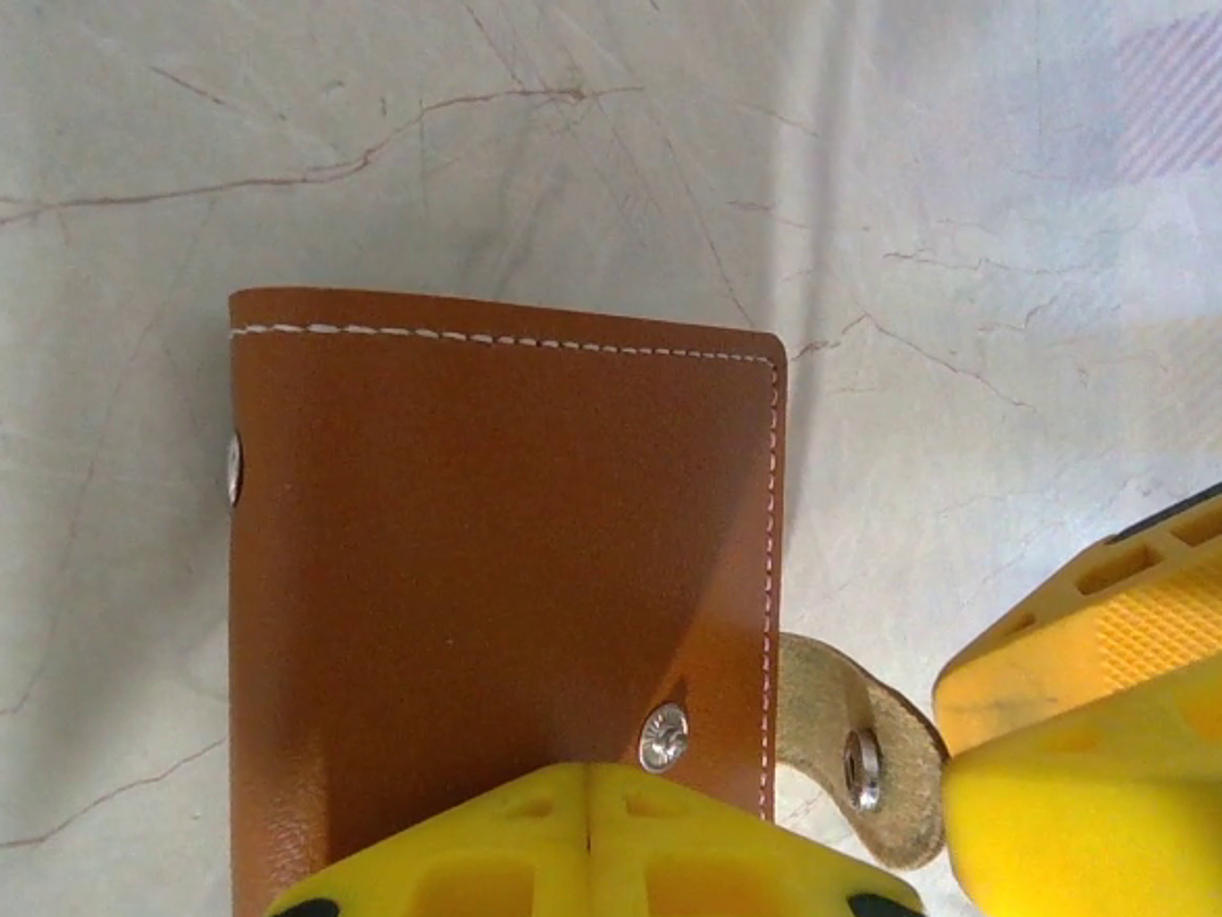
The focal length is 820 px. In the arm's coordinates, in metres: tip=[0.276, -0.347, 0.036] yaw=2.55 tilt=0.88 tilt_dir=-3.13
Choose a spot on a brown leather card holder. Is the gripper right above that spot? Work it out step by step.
Brown leather card holder: pixel (506, 518)
Spot straight below the gripper: (491, 775)
Error right in the image ~ -0.012 m
Error up in the image ~ 0.033 m
Image right, in the arm's axes = (cos(yaw), sin(yaw)) = (cos(2.55), sin(2.55)) = (-0.830, 0.558)
Image up, in the arm's axes = (-sin(yaw), cos(yaw)) = (-0.558, -0.830)
Move = error right * image right + error up * image up = -0.012 * (-0.830, 0.558) + 0.033 * (-0.558, -0.830) = (-0.008, -0.034) m
Target = tip + move = (0.276, -0.347) + (-0.008, -0.034) = (0.268, -0.381) m
Distance to move = sqrt((-0.008)**2 + (-0.034)**2) = 0.035 m
Lined up (within 0.02 m)? 0.035 >= 0.02, so no
